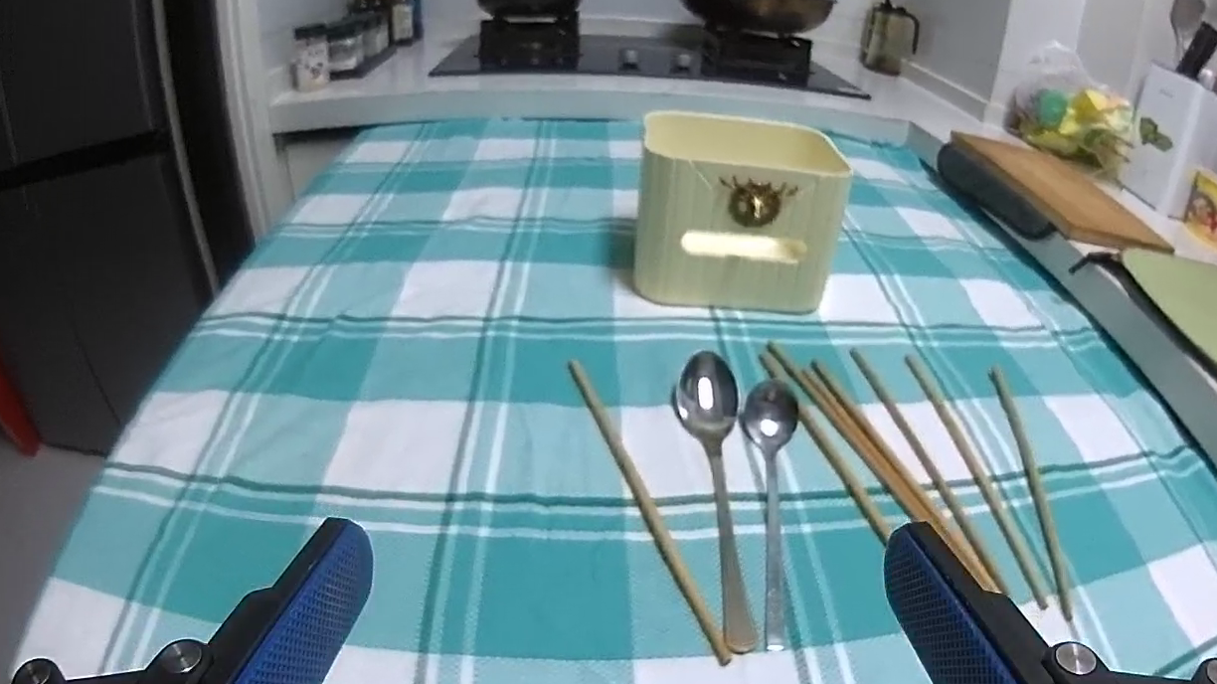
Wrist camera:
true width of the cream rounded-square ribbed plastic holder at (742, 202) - 15 centimetres
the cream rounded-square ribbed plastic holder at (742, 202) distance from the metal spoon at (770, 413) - 16 centimetres
